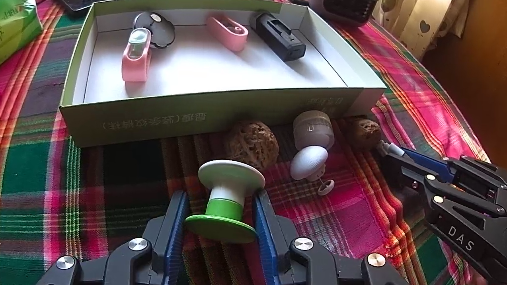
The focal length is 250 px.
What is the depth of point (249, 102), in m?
0.142
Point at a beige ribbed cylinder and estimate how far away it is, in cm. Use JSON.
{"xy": [313, 128], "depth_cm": 14.5}
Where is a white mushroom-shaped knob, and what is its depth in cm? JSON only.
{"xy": [307, 162], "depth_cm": 13.2}
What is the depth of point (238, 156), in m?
0.133
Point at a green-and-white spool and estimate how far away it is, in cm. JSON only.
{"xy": [225, 201], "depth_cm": 10.7}
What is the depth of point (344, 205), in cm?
14.1
